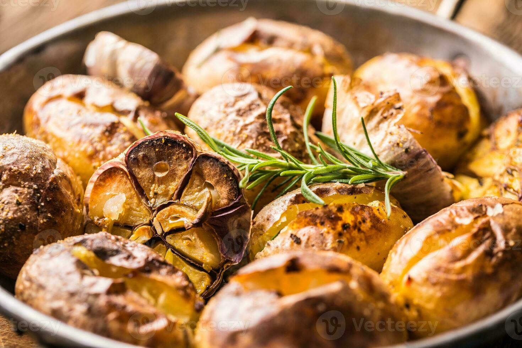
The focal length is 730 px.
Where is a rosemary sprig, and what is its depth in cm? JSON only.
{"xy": [301, 169], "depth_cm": 21.8}
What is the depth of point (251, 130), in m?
0.232
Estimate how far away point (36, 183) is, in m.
0.208
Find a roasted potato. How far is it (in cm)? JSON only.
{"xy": [268, 60], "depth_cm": 27.4}
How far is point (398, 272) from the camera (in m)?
0.192
